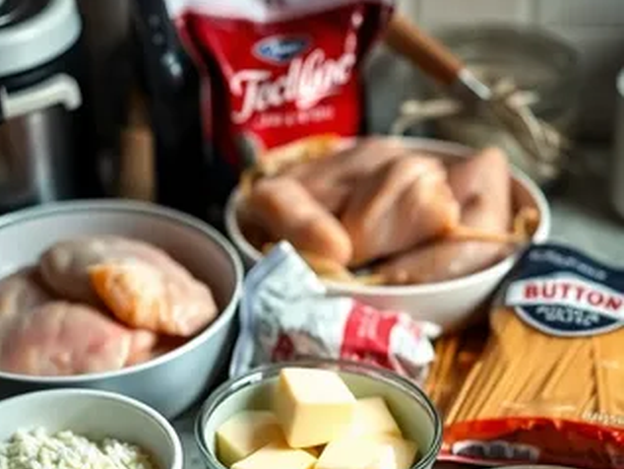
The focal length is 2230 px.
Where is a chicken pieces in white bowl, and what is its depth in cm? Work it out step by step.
Position in the image: (396, 221)
Opposite edges: (227, 205), (546, 237)
Size in pixels = sqrt((546 - 227)^2 + (237 - 205)^2) = 321 px
True size: about 19.6 cm
Depth = focal length * true size / size in pixels = 2230 * 19.6 / 321 = 136.2 cm
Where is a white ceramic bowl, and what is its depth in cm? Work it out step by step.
Position in the image: (426, 296)
Opposite edges: (245, 261), (548, 233)
Size in pixels = sqrt((548 - 245)^2 + (261 - 233)^2) = 304 px
True size: about 18.2 cm
Depth = focal length * true size / size in pixels = 2230 * 18.2 / 304 = 133.5 cm
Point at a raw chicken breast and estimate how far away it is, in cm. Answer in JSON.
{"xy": [36, 334], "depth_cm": 127.7}
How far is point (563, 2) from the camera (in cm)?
149.8
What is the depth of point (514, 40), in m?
1.498
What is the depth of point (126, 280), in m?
1.279
